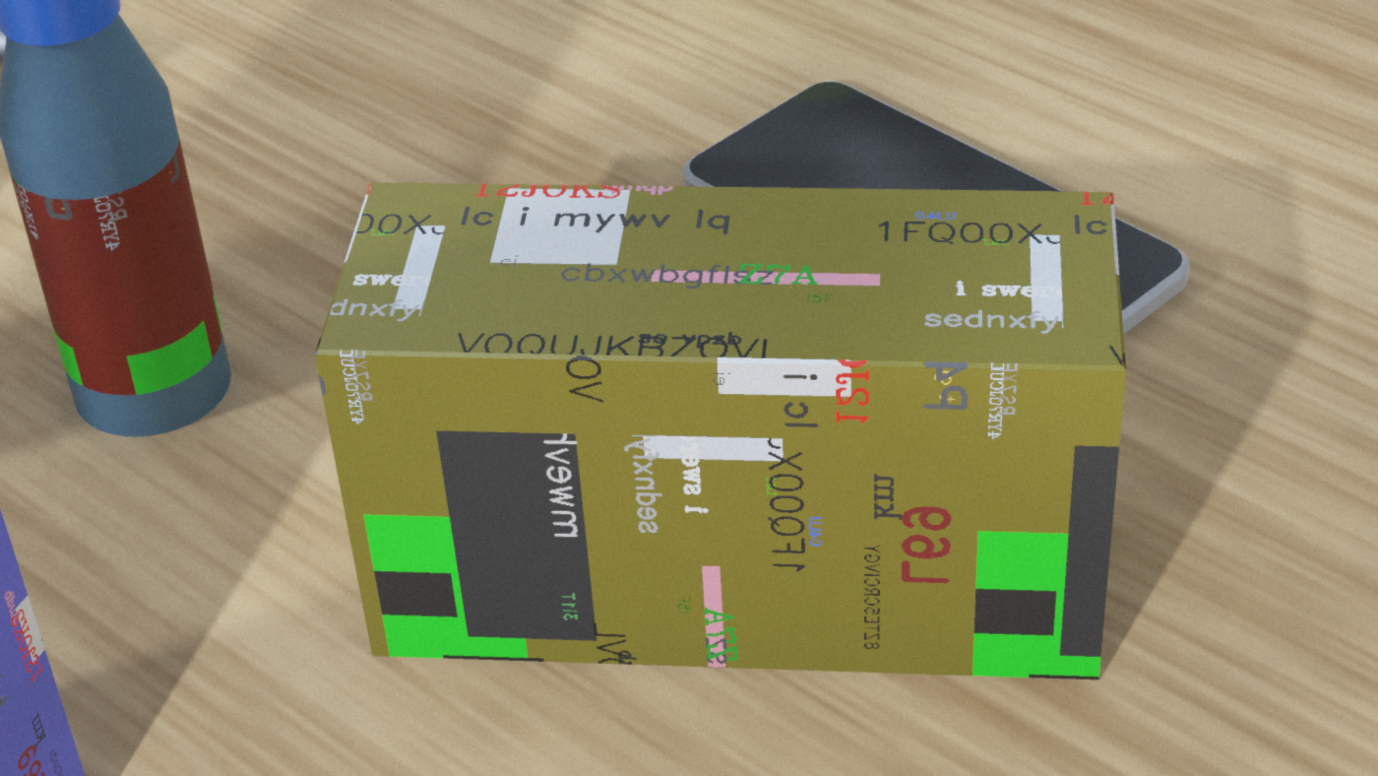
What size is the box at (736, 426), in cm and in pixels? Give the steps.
Actual size ≈ 17.5 cm
Edges: (327, 417), (1119, 436)
Size in the image = √((1119 − 327)² + (436 − 417)²) = 792 px
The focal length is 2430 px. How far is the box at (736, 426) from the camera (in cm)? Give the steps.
Depth = focal length × actual size / size in the image = 2430 × 17.5 / 792 = 53.7 cm
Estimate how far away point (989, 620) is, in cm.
56.5
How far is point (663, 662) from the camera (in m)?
0.584
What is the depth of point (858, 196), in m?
0.564
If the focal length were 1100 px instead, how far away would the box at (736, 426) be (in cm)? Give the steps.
Depth = focal length × actual size / size in the image = 1100 × 17.5 / 792 = 24.3 cm
